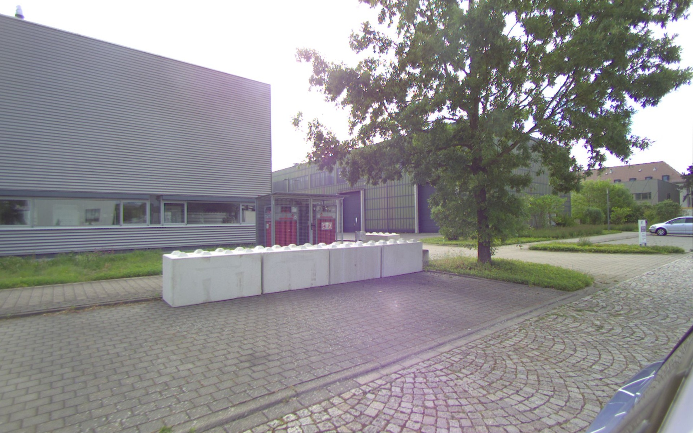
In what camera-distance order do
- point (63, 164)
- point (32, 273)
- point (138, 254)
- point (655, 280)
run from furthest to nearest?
1. point (63, 164)
2. point (138, 254)
3. point (32, 273)
4. point (655, 280)

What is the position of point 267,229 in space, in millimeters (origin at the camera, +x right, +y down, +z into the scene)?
(-2591, 575, 12564)

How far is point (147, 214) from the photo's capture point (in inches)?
616

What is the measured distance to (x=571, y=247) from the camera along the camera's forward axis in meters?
15.8

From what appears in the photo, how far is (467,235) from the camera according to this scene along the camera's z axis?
1012 centimetres

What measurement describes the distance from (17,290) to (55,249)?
7.84 m

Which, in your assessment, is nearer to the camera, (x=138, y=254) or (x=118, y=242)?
(x=138, y=254)

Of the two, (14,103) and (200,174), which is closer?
(14,103)

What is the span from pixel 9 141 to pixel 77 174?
221 cm

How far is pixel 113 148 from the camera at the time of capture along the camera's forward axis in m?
14.8

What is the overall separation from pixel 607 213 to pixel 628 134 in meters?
41.5

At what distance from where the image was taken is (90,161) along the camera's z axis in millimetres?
14362

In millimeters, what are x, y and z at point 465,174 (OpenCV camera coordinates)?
(3971, -1171, 11507)

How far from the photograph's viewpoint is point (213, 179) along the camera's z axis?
1741 centimetres

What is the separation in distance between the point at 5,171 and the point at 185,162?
6178 millimetres

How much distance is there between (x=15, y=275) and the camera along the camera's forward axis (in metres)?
9.09

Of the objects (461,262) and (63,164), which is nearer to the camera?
(461,262)

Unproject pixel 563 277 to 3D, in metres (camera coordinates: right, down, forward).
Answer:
(4.99, 1.40, 8.07)

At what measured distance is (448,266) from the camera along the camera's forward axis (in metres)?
9.70

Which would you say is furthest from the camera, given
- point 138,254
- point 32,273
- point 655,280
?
point 138,254

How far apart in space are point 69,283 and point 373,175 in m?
8.11

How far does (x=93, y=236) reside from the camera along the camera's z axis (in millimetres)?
14312

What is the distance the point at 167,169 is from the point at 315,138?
903 centimetres
